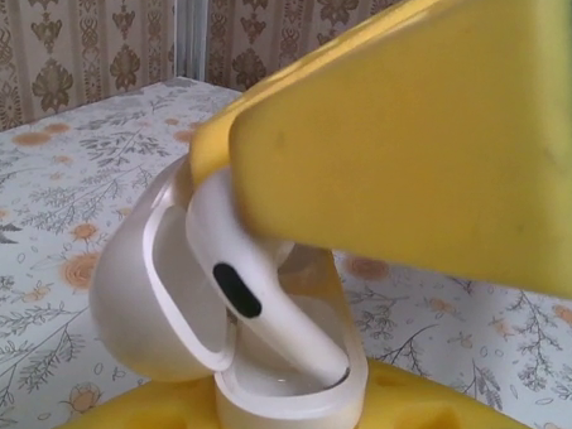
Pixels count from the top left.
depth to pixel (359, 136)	2 inches
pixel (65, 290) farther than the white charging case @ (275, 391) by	11 inches
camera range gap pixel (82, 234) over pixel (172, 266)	13 inches
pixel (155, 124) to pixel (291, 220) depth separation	23 inches
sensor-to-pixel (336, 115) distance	2 inches
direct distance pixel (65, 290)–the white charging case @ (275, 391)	13 inches
